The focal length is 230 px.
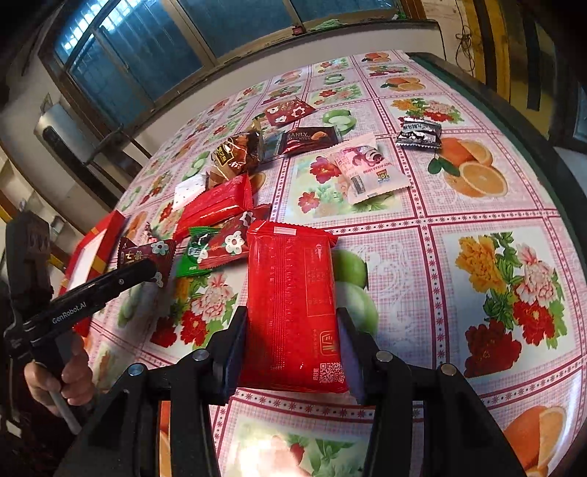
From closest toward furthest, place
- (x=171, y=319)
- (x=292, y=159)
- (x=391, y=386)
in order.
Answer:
(x=391, y=386)
(x=171, y=319)
(x=292, y=159)

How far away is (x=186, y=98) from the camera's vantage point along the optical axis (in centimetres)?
115.6

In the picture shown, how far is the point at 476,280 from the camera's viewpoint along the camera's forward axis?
102 mm

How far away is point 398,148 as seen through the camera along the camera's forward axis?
0.19 m

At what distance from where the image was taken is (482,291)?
0.10 meters

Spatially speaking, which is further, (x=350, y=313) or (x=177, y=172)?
(x=177, y=172)

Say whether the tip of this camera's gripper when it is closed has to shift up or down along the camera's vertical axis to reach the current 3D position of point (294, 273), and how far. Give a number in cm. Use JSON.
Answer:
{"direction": "up", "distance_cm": 2.5}

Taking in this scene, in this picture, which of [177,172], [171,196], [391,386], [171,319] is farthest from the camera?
[177,172]

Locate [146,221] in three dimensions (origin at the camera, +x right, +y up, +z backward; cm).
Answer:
(-24.3, 5.4, -32.4)

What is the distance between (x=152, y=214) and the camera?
0.33 meters

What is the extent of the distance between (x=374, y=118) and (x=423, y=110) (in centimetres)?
7.1

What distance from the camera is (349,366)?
0.08 metres

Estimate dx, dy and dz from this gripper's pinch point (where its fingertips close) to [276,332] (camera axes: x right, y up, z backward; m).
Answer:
(-0.008, -0.003, 0.023)

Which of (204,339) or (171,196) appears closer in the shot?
(204,339)

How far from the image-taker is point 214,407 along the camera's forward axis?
0.385 feet

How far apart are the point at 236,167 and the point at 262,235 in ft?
0.47

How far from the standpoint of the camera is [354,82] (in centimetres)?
33.2

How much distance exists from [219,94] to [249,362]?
1552 millimetres

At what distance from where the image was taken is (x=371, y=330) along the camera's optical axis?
117mm

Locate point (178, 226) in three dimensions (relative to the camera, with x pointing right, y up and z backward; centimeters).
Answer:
(-13.2, 3.2, -24.3)

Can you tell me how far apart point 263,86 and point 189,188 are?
47.0cm

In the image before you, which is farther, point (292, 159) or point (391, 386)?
point (292, 159)

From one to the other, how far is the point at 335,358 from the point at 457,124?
275 millimetres

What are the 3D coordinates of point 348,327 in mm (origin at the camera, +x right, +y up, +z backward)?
(26, -33, -95)

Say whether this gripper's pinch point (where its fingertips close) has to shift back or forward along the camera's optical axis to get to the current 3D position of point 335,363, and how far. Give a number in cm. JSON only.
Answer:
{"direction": "back", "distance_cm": 3.1}

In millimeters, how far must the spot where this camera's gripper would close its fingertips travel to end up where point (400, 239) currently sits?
88

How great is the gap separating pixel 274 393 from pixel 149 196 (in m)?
0.44
